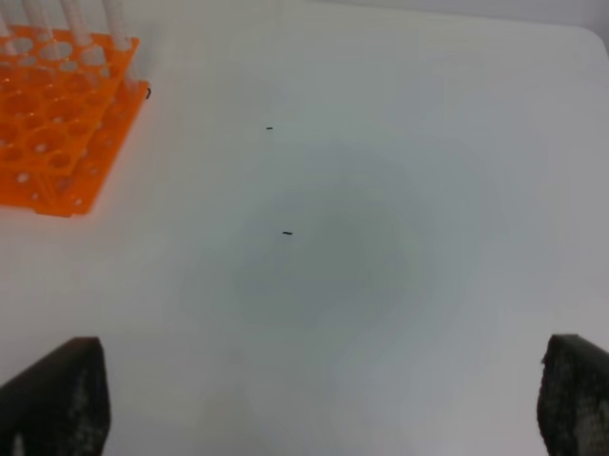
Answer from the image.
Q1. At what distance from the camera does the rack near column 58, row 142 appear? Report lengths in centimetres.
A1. 45.4 cm

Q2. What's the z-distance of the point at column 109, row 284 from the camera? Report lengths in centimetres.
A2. 43.2 cm

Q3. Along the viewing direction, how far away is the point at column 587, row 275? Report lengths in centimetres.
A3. 45.0 cm

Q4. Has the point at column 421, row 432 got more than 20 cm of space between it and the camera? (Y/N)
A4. Y

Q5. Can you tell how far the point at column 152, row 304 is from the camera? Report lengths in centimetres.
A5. 42.3 cm

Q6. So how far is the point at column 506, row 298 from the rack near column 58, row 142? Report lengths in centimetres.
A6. 36.3 cm

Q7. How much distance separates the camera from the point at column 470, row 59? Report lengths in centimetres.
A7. 62.0 cm

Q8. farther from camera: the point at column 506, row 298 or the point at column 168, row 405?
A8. the point at column 506, row 298

